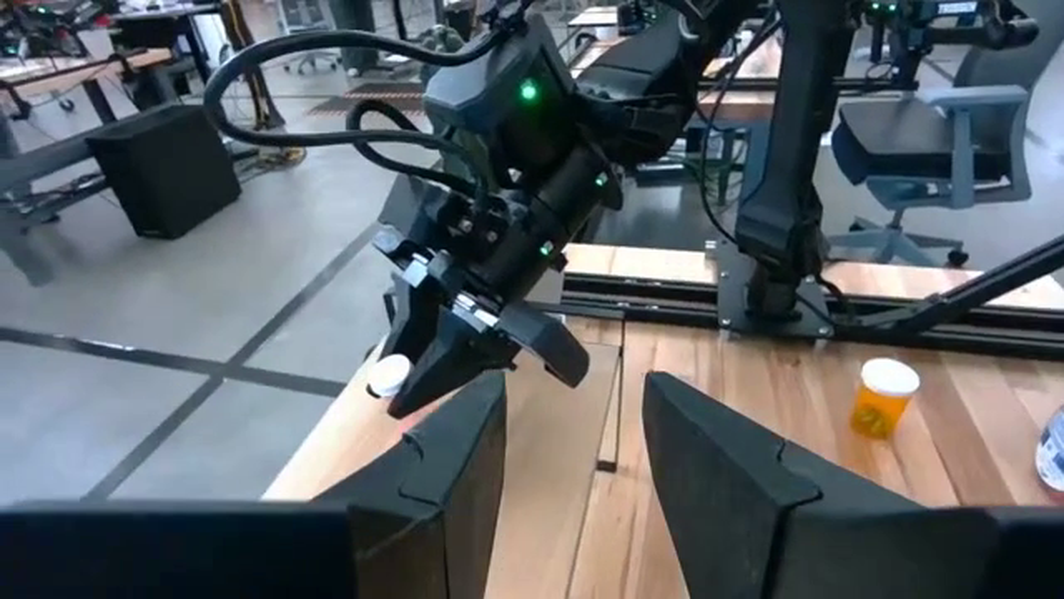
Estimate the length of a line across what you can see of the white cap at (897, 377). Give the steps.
Actual size: about 4.8 cm
Edges: (862, 377), (918, 377)
Size in the image = 918 - 862 = 56 px
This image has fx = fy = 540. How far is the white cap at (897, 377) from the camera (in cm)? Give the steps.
Depth = focal length * actual size / size in the image = 540 * 4.8 / 56 = 46.3 cm
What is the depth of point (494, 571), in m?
0.28
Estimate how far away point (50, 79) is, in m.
2.64
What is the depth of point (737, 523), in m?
0.07
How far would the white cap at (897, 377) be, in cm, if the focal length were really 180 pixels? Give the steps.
Depth = focal length * actual size / size in the image = 180 * 4.8 / 56 = 15.4 cm
